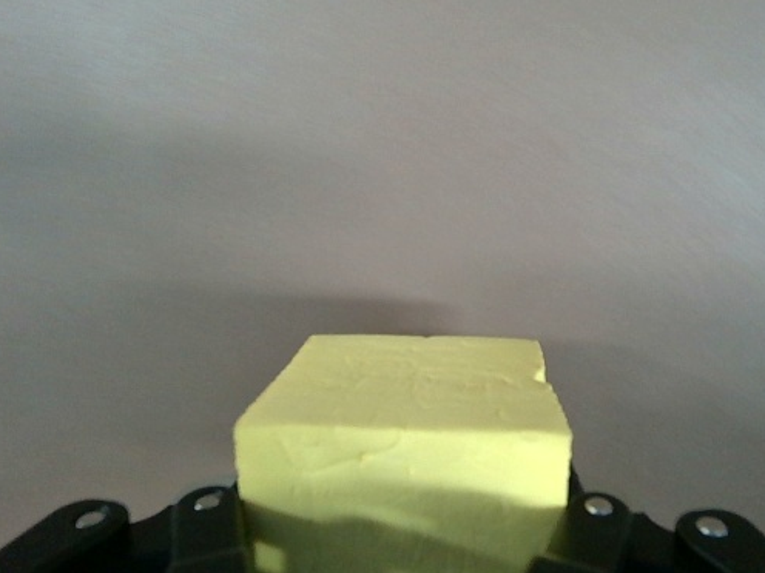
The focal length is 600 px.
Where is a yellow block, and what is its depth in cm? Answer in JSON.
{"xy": [401, 461], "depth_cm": 11.0}
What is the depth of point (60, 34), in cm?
20.7
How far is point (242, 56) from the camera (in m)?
0.21
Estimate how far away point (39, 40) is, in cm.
20.7
